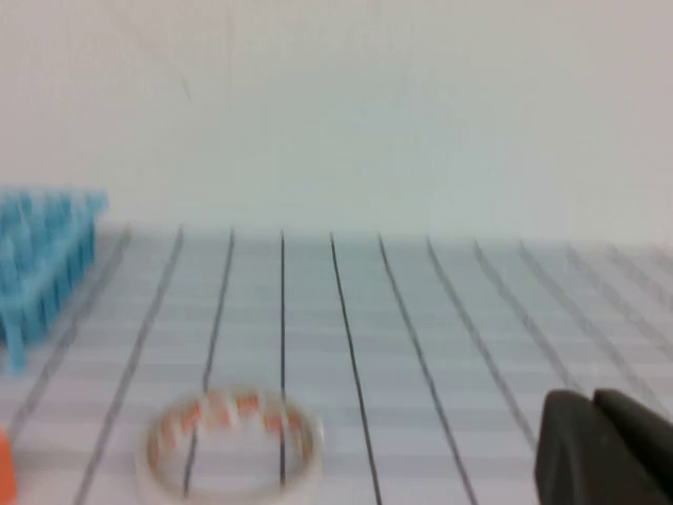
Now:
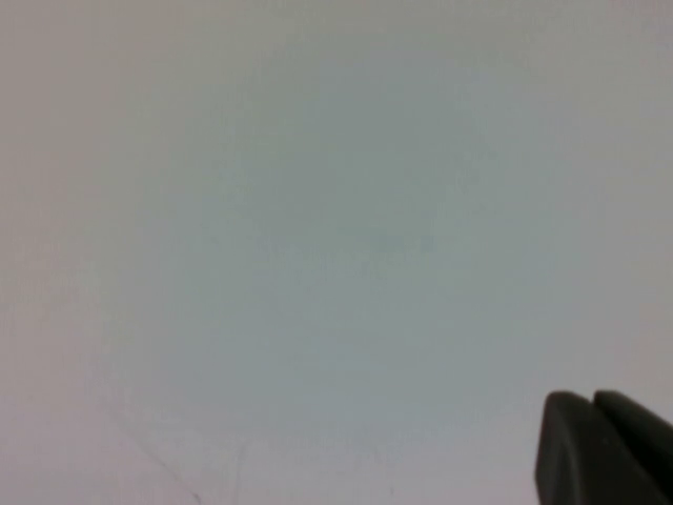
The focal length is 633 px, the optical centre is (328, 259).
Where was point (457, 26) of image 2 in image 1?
out of view
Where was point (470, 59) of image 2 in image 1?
out of view
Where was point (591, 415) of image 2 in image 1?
on the gripper
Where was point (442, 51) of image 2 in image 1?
out of view
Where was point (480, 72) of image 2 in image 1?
out of view
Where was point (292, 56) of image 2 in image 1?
out of view
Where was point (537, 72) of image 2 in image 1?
out of view
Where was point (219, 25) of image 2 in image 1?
out of view
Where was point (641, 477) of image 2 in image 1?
on the gripper
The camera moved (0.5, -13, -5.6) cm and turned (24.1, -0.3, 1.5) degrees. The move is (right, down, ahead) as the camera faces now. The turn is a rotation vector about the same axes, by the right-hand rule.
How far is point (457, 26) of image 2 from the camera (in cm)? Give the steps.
In image 1: out of view, so can't triangulate
Depth ≈ 47.3 cm
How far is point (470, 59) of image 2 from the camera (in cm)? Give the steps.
In image 1: out of view, so can't triangulate
Depth ≈ 47.6 cm
